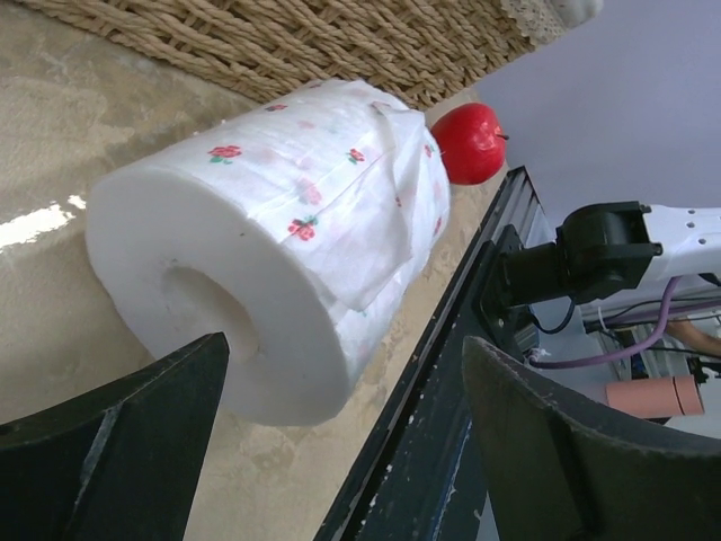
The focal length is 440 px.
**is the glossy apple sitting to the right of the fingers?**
Yep.

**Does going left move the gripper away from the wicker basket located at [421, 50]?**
Yep.

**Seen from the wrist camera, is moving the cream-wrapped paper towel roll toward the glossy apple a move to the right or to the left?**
right

